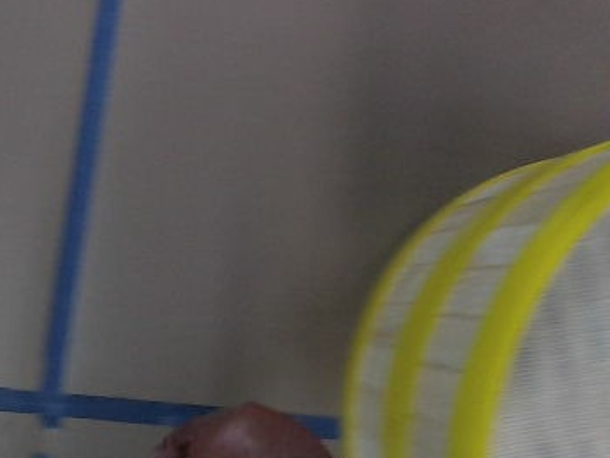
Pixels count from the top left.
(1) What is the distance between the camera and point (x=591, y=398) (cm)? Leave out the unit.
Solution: 29.4
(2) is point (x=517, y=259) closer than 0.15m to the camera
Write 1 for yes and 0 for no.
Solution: 0
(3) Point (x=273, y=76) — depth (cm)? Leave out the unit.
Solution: 35.2
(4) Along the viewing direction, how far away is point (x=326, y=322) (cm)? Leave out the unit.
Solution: 34.9
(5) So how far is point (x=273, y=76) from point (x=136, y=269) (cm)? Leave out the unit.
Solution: 10.2
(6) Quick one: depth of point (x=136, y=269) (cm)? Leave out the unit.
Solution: 33.3
